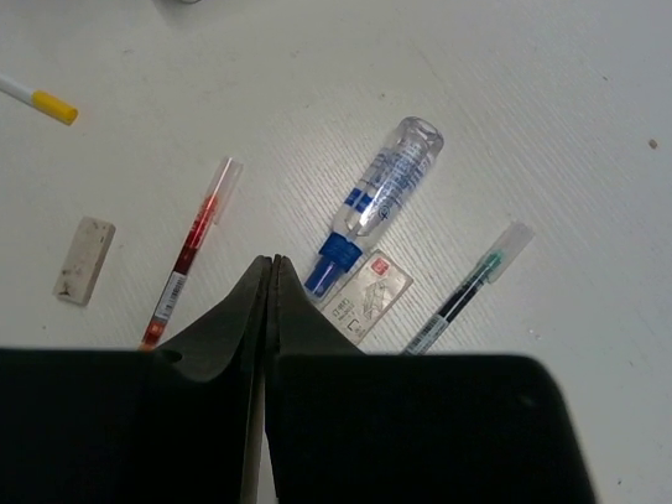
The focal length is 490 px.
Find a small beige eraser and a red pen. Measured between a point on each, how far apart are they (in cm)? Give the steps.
Small beige eraser: pixel (93, 234), depth: about 31.3 cm
Red pen: pixel (228, 172), depth: about 33.0 cm
Offset across the image: about 9.5 cm
Depth offset = 33.0 - 31.3 = 1.7 cm
Straight-line distance = sqrt(offset across the image^2 + depth offset^2) = sqrt(9.5^2 + 1.7^2) = 9.7 cm
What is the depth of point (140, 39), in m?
0.356
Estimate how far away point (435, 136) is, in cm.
30.4
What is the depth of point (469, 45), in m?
0.348
